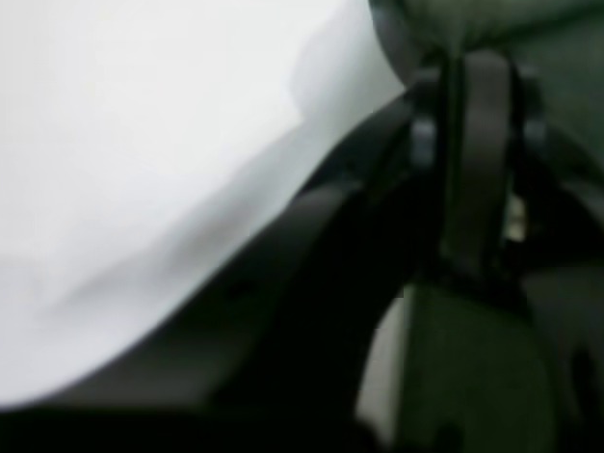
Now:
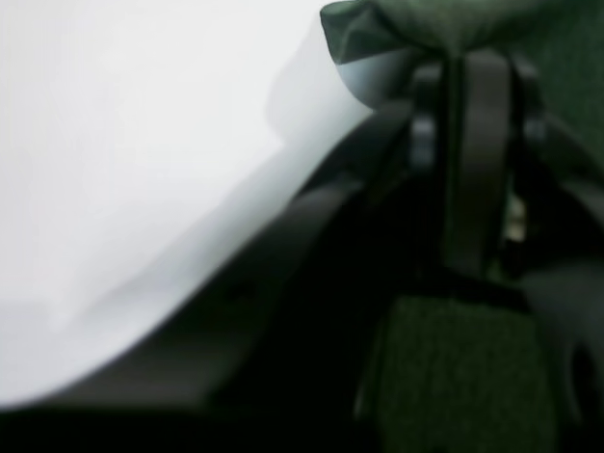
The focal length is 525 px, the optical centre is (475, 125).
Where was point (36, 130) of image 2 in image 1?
[13, 197]
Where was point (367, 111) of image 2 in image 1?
hidden
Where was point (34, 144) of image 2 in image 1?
[11, 212]
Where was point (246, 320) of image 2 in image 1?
on the gripper
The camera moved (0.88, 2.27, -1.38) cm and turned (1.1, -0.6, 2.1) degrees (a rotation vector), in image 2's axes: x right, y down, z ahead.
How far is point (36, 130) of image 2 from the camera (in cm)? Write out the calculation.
Match in image 1: (13, 197)
Lens distortion: small
Corrected for the turn = (13, 197) rotated by (-1.1, 0.6, -2.1) degrees = (24, 223)
Parallax in y = 223 - 130 = 93 px
Pixels from centre = 223 - 125 = 98 px
Depth = (focal length · move down - pixels from centre · move ahead) / parallax = (525 · 2.27 - 98 · (-1.38)) / 93 = (1191.75 - (-135.24)) / 93 = 1326.99 / 93 = 14.3 cm
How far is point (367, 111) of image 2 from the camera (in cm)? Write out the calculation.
Match in image 1: hidden, so can't triangulate
Depth by eye ≈ 16.6 cm
